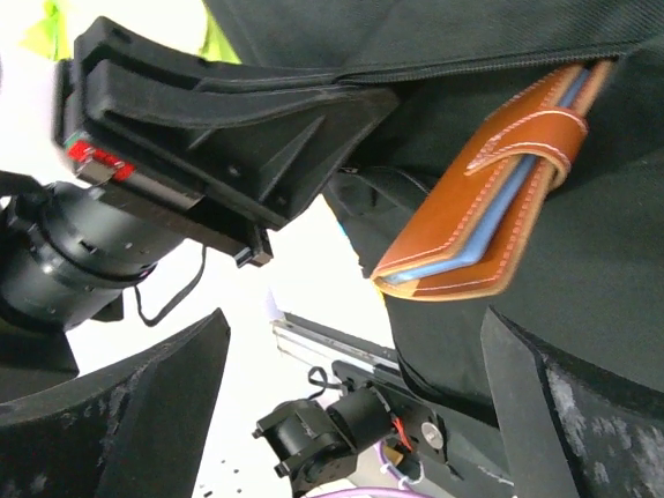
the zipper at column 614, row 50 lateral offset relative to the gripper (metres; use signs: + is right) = 0.08
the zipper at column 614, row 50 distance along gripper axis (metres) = 0.06
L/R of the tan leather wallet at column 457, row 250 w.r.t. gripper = right
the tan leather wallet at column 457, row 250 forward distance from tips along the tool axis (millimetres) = 11
